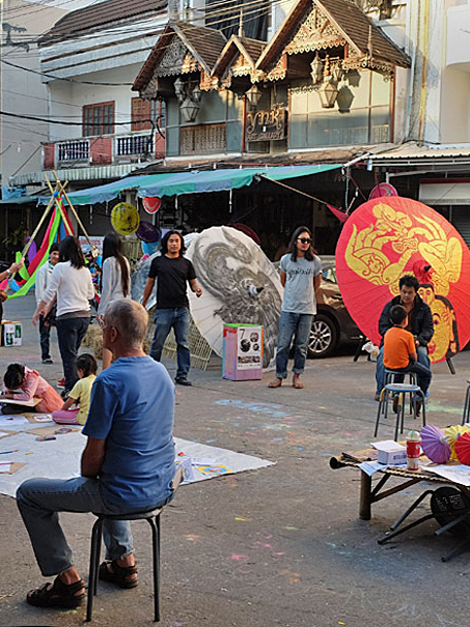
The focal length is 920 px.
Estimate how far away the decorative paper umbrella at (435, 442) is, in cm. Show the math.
Edge pixels: (426, 425), (442, 463)
True size: about 24.6 cm
Size in the image = sqrt((442 - 426)^2 + (463 - 425)^2) = 41 px
Depth = focal length * true size / size in the image = 920 * 24.6 / 41 = 552.0 cm
